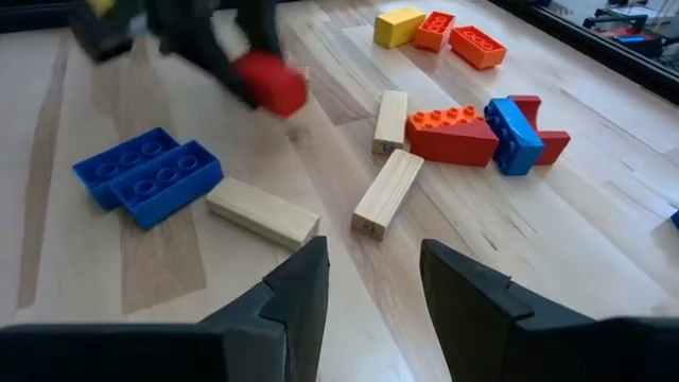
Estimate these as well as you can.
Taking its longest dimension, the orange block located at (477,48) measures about 67 mm.
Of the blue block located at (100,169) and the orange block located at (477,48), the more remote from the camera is the orange block.
